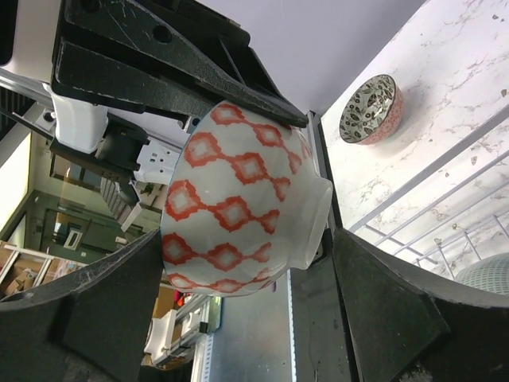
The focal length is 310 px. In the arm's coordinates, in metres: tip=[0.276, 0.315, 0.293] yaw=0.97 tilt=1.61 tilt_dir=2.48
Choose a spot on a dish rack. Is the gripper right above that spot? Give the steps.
Dish rack: pixel (475, 240)
Going straight down, the gripper lands at: (249, 235)
Gap right in the image ≈ 0.003 m
Gap up in the image ≈ 0.102 m
Image right, in the arm's axes = (cos(yaw), sin(yaw)) = (cos(0.97), sin(0.97)) = (0.565, 0.825)
Image up, in the arm's axes = (-sin(yaw), cos(yaw)) = (-0.825, 0.565)
Move = gap right × image right + gap up × image up = 0.003 × (0.565, 0.825) + 0.102 × (-0.825, 0.565) = (-0.082, 0.060) m
Goal = tip + move = (0.276, 0.315) + (-0.082, 0.060) = (0.194, 0.375) m
Length of the move = √((-0.082)² + 0.060²) = 0.102 m
Lined up (within 0.02 m)? 0.102 ≥ 0.02, so no
